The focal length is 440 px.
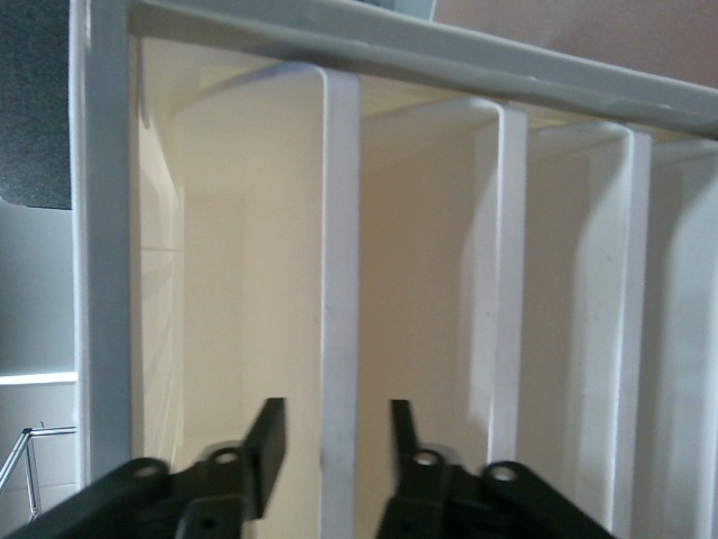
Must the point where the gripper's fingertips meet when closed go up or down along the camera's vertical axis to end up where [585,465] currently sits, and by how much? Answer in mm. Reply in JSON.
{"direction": "down", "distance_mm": 28}

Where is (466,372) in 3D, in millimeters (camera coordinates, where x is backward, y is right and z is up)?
(-176, 42, -40)

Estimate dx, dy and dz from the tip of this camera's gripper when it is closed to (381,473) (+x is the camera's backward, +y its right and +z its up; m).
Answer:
(-0.003, 0.018, -0.015)

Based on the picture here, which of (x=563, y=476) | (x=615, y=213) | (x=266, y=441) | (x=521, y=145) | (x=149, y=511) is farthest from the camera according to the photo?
(x=563, y=476)

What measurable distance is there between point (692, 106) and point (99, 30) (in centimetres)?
22.1

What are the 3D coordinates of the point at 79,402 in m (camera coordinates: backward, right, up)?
(-0.108, -0.071, -0.032)

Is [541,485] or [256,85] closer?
[541,485]

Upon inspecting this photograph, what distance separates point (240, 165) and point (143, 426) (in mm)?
142

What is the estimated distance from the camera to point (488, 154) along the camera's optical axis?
16.5 centimetres

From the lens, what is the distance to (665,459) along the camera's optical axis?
234 millimetres

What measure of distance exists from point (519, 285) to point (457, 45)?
87 millimetres

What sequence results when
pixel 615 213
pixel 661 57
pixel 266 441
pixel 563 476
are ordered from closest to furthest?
pixel 266 441 < pixel 615 213 < pixel 563 476 < pixel 661 57

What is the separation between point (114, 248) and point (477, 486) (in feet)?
0.365

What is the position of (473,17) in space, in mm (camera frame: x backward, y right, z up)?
(-463, 120, 275)

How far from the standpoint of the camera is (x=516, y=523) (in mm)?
97

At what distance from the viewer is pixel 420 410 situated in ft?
0.632

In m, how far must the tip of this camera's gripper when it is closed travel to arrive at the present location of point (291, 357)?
0.035

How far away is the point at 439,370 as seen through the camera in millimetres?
188

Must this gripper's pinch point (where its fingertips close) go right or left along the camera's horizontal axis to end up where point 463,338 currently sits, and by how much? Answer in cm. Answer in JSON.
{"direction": "right", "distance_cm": 5.2}

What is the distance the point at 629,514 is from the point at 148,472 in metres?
0.204

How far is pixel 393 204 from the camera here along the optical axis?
214 millimetres

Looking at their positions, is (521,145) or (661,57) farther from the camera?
(661,57)

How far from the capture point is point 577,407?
0.686 ft

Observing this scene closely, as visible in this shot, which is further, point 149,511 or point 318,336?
point 318,336

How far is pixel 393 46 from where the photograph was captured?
133 mm

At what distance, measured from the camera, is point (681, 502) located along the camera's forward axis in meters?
0.228

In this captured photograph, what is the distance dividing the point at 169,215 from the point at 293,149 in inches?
5.35
